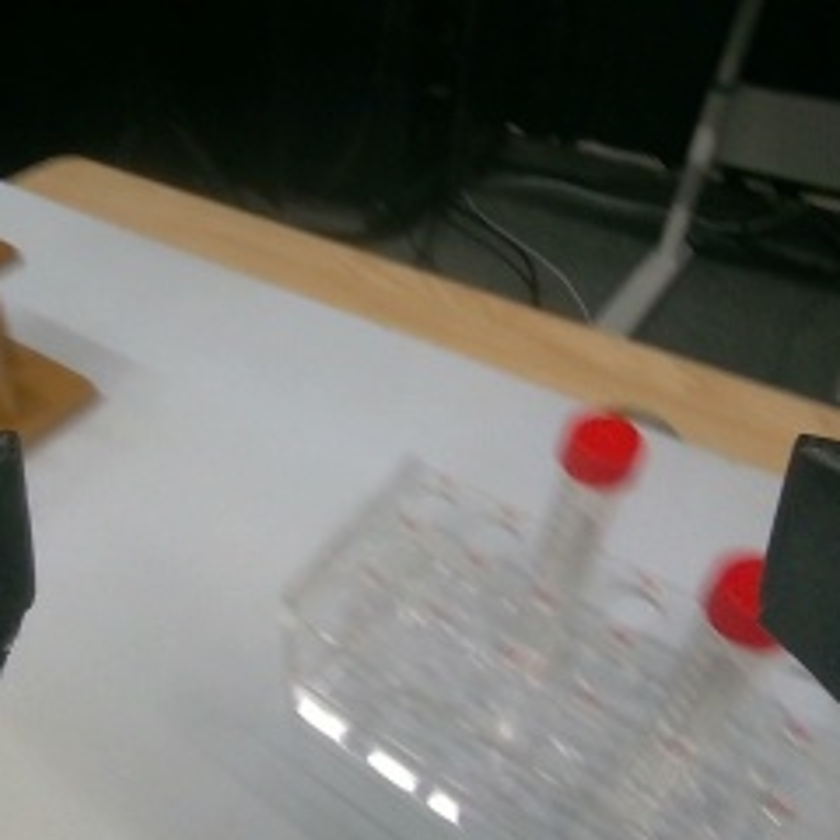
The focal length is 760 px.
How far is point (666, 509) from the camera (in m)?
0.352
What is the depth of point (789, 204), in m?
1.790
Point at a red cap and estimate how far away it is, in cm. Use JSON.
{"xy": [603, 442], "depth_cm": 20.3}
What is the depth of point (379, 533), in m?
0.253
